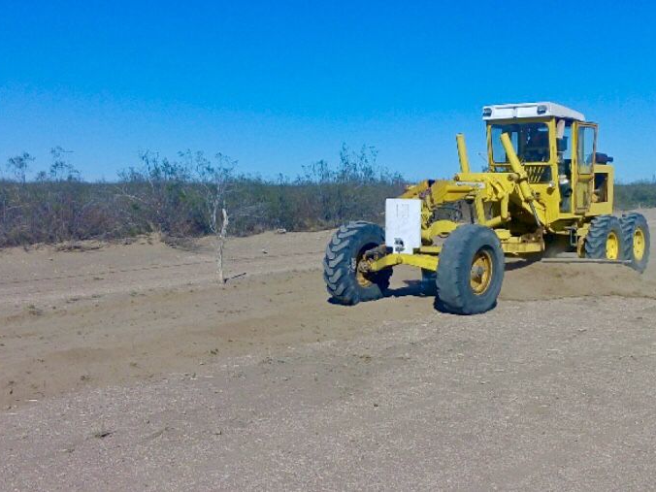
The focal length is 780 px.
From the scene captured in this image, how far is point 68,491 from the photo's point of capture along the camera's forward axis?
483cm

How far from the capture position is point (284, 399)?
661cm

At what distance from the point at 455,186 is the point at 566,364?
12.8 feet

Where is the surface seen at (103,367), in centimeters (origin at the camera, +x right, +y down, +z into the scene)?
(-218, 118, 763)

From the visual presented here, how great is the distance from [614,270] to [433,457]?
8247 millimetres

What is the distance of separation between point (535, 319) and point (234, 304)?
4.30 m

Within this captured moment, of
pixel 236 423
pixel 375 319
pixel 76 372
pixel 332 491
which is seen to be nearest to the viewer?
pixel 332 491

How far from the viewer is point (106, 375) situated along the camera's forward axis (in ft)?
24.3

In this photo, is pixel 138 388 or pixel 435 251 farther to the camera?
pixel 435 251

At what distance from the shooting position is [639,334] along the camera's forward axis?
29.1 ft

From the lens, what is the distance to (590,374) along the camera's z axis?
23.6 feet

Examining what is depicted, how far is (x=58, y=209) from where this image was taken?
20749 millimetres

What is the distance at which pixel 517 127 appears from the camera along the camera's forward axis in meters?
12.7

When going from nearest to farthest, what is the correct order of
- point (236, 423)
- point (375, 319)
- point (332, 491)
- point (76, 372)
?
point (332, 491)
point (236, 423)
point (76, 372)
point (375, 319)

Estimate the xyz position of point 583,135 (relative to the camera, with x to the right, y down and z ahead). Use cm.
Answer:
(434, -188, 1313)

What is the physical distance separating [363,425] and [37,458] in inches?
91.3

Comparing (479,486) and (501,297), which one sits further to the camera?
(501,297)

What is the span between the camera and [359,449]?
5.43 metres

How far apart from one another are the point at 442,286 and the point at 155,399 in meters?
4.29

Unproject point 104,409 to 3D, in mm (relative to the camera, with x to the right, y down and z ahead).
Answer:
(-1820, 1328, 6408)

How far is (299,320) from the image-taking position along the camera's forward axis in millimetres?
9834

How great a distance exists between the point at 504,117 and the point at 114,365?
7501 mm

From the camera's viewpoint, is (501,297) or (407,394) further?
(501,297)
